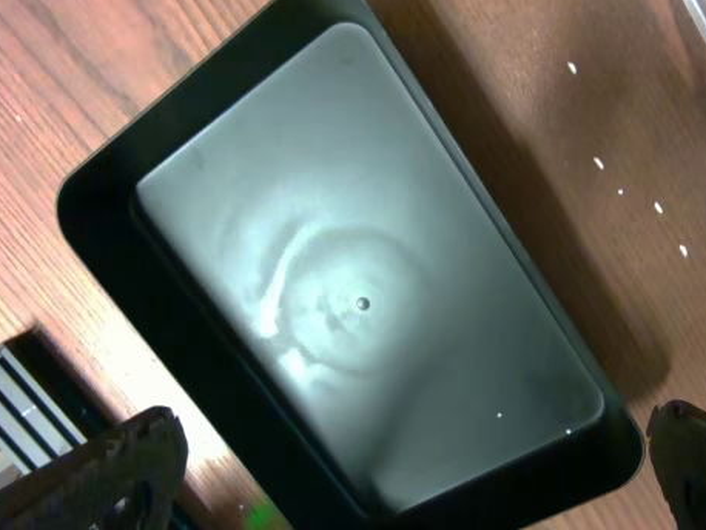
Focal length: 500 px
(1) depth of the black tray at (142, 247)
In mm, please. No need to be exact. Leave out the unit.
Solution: 279
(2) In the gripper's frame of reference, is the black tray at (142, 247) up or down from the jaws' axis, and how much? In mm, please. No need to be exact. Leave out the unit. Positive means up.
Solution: -47
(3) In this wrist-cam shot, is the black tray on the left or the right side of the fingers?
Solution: left
